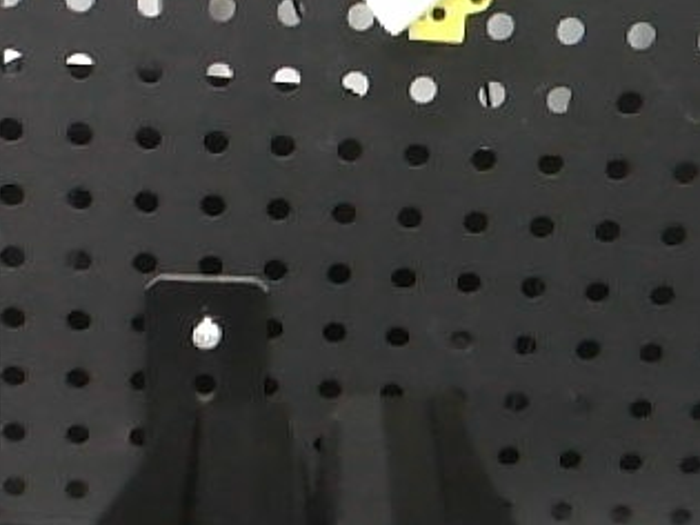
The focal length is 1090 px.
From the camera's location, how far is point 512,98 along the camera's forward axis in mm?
254

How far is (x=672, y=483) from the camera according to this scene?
29.6 cm

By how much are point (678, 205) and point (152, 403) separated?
0.138 metres

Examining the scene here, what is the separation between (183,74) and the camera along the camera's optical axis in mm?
248

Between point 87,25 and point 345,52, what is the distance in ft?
0.192

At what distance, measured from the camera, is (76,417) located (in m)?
0.280

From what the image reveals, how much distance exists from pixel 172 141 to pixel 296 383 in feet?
0.231

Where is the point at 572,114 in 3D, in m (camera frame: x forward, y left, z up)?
(0.256, -0.052, 0.034)

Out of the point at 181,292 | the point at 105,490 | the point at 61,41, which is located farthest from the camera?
the point at 105,490

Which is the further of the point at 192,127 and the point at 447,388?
the point at 447,388

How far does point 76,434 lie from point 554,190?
136 mm

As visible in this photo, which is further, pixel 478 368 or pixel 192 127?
pixel 478 368

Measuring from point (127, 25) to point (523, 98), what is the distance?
0.303ft

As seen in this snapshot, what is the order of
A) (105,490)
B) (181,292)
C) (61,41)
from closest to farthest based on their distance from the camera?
1. (61,41)
2. (181,292)
3. (105,490)

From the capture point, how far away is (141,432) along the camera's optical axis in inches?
11.35

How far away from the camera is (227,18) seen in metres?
0.248

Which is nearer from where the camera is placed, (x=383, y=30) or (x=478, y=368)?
(x=383, y=30)

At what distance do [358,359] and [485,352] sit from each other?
1.25 inches

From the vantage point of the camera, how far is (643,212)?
26.6cm

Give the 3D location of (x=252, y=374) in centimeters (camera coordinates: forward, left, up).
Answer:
(27.5, 2.4, -2.8)

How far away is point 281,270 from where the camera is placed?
0.273 metres

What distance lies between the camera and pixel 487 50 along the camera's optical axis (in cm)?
25.0

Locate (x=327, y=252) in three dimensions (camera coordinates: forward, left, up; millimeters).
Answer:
(267, 5, 2)
